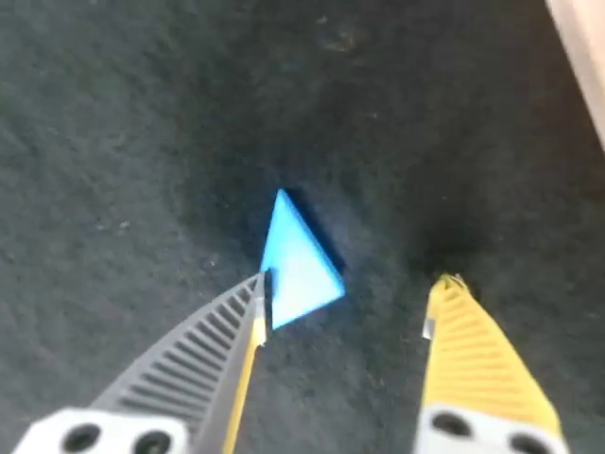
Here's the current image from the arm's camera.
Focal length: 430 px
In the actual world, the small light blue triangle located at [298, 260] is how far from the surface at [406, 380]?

2.2 in

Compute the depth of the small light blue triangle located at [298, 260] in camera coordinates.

4.7 in

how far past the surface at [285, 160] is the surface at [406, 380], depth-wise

1.0 in

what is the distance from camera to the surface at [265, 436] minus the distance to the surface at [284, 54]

1.9 in

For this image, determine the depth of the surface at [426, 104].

4.2 in

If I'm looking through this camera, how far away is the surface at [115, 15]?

4.0 in

